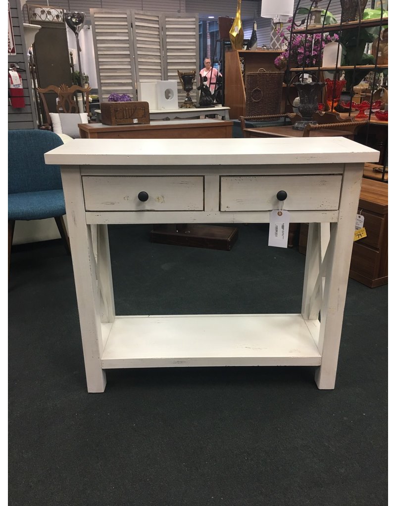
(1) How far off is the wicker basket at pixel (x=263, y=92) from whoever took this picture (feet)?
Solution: 13.9
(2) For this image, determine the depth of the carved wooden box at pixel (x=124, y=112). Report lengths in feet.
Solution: 12.5
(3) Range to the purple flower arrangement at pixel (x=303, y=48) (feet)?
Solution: 14.0
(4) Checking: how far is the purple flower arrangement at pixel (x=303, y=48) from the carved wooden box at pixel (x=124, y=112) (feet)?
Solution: 4.7
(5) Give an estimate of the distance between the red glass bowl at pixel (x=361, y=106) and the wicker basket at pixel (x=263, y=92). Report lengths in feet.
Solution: 2.3
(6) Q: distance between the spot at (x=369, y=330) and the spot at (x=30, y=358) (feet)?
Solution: 5.5
